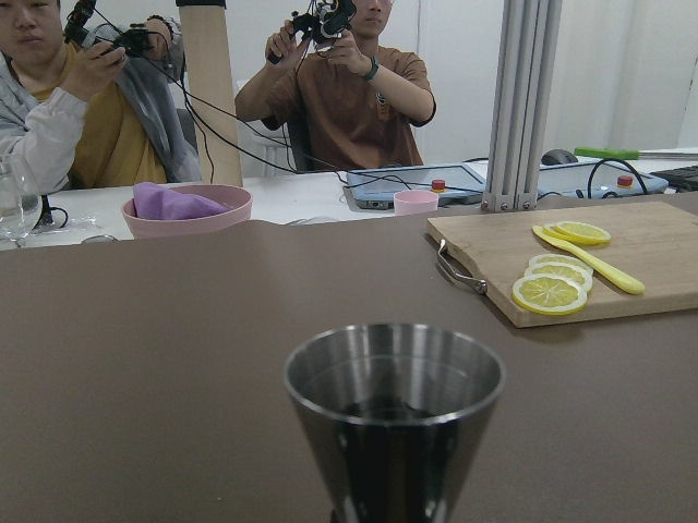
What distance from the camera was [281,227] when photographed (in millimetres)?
643

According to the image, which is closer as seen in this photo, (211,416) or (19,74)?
(211,416)

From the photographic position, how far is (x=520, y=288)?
428 millimetres

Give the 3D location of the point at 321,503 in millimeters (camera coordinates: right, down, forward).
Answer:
(-15, 125, 264)

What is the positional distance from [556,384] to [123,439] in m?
0.285

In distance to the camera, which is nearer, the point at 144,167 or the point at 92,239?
the point at 92,239

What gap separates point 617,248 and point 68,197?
1.120 metres

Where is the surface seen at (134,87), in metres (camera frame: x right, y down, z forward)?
(-0.577, -0.475, 1.359)

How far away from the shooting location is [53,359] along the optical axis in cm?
38.8

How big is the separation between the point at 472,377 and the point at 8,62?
1.402 m

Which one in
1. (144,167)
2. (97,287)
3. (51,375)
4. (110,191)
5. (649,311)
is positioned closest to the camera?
(51,375)

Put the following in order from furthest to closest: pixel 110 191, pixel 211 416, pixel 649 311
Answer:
pixel 110 191
pixel 649 311
pixel 211 416

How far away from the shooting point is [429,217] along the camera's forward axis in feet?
2.160

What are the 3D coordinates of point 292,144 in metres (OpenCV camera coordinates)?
(-0.183, -0.387, 1.635)

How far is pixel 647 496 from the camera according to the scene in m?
0.264

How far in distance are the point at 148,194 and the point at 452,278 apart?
50.7cm

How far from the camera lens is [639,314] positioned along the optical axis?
43.1 cm

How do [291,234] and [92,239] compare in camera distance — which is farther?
[92,239]

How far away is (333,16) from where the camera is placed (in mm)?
1133

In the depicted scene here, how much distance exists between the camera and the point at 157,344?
0.403 metres

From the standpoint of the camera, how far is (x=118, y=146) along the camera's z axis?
1370 mm

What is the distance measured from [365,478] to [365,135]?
1518 mm

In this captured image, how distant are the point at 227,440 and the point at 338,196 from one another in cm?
85.7
